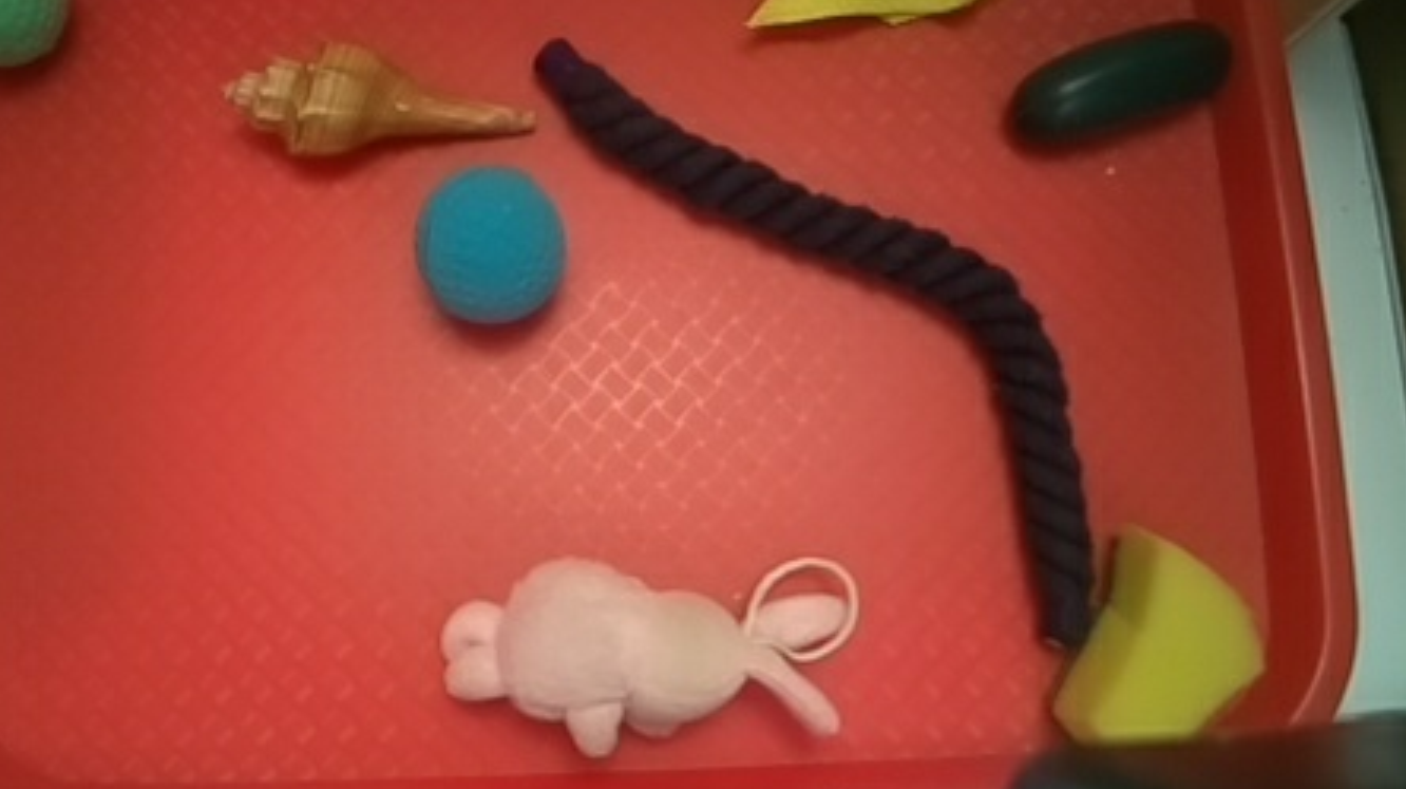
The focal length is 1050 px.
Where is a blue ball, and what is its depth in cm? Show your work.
Position in the image: (489, 245)
Edge pixels: (479, 165), (502, 325)
Apparent span = sqrt((502 - 479)**2 + (325 - 165)**2) = 162 px
Actual span ~ 4.3 cm
Depth = focal length * actual span / apparent span = 1050 * 4.3 / 162 = 27.9 cm
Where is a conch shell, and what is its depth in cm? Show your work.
Position in the image: (372, 102)
Edge pixels: (373, 53), (384, 141)
Apparent span = sqrt((384 - 373)**2 + (141 - 53)**2) = 89 px
Actual span ~ 2.3 cm
Depth = focal length * actual span / apparent span = 1050 * 2.3 / 89 = 27.1 cm
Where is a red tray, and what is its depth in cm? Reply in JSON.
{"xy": [134, 587], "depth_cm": 29.1}
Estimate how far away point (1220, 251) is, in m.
0.304
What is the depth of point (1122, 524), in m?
0.296
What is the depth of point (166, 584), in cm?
29.1
